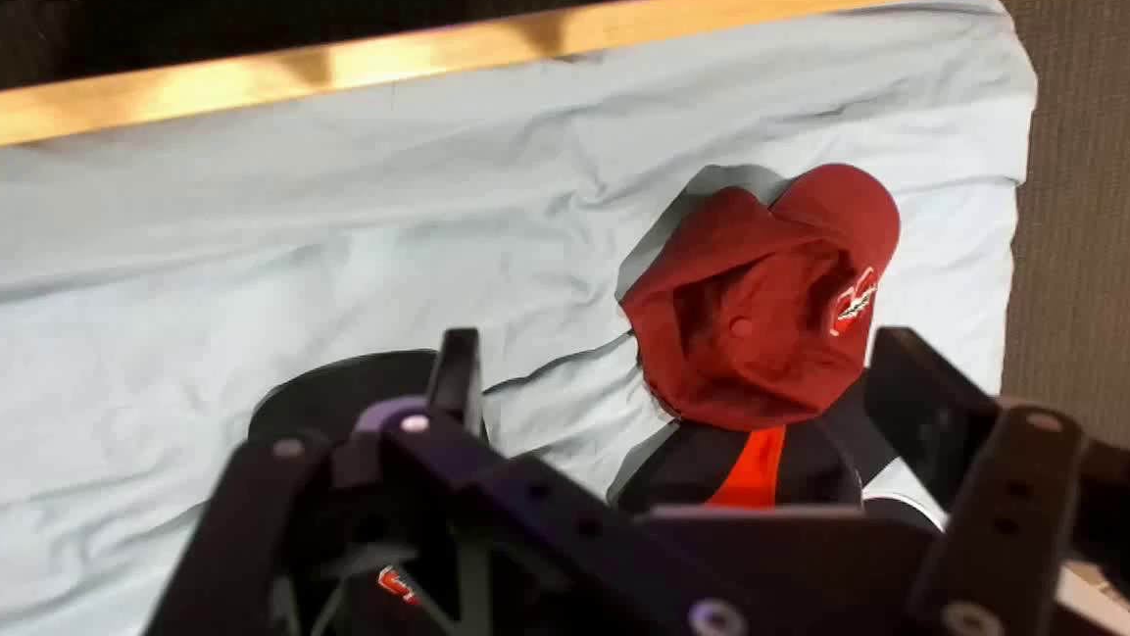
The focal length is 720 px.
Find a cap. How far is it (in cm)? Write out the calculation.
Location: (747, 306)
Edges: (636, 334), (878, 277)
Apparent size = √((878 − 636)² + (334 − 277)²) = 249 px
Real size ≈ 17.4 cm
Distance = focal length × real size ÷ apparent size = 720 × 17.4 ÷ 249 = 50.3 cm
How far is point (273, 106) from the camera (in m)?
0.397
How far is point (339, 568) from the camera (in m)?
0.113
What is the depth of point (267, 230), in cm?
44.1
